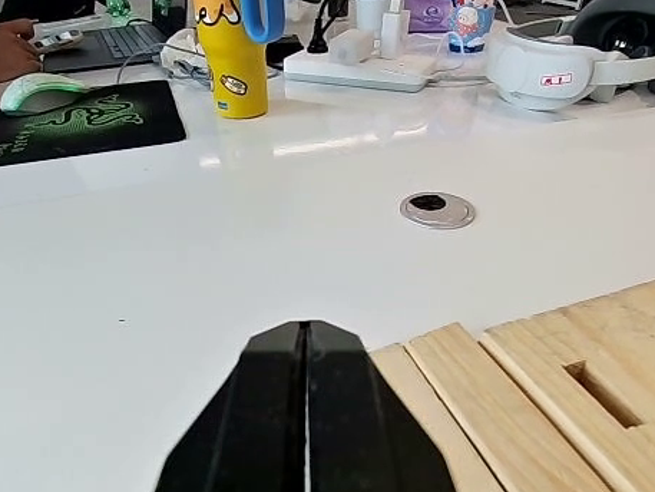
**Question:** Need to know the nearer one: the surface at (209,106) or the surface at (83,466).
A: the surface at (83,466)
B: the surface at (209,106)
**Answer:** A: the surface at (83,466)

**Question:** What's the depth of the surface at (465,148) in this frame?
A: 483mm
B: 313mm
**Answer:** A: 483mm

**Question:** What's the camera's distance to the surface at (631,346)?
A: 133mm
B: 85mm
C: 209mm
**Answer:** C: 209mm

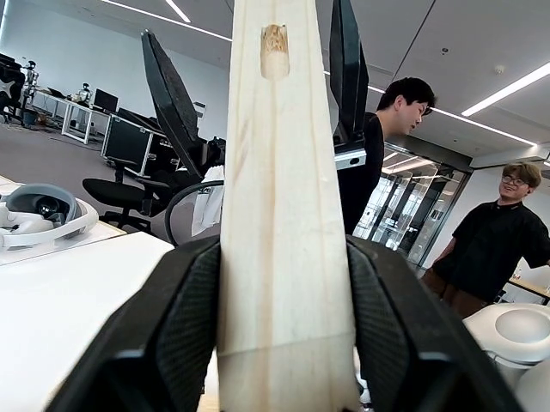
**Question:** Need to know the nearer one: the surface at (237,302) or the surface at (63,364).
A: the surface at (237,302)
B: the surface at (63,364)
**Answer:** A: the surface at (237,302)

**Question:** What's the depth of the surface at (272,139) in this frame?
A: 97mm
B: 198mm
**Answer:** A: 97mm

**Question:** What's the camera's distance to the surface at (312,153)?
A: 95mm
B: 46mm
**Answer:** A: 95mm

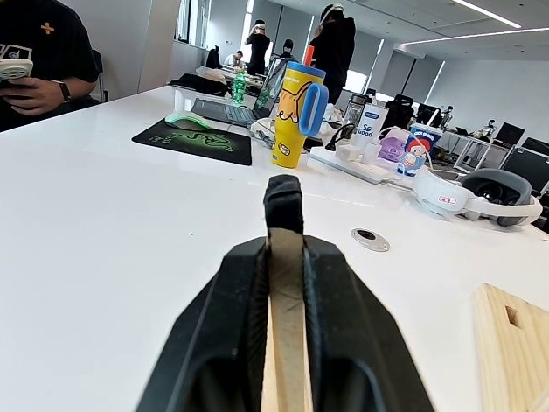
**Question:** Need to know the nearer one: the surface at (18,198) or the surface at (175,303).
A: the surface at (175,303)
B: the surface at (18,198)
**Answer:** A: the surface at (175,303)

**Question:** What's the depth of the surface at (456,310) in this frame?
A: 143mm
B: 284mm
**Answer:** B: 284mm

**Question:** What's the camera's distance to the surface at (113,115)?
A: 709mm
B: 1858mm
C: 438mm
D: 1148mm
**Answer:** A: 709mm

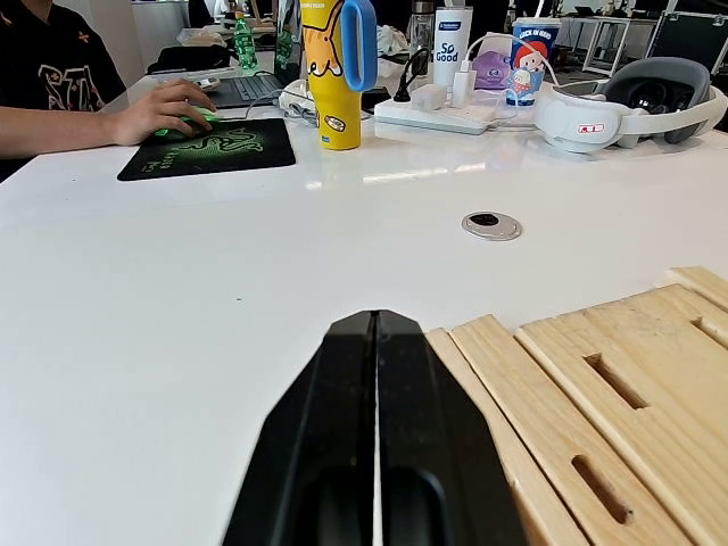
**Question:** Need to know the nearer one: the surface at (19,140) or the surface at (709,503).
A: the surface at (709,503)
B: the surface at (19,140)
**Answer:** A: the surface at (709,503)

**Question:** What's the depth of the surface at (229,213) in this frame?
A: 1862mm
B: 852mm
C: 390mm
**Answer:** C: 390mm

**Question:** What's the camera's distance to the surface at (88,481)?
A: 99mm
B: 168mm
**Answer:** B: 168mm

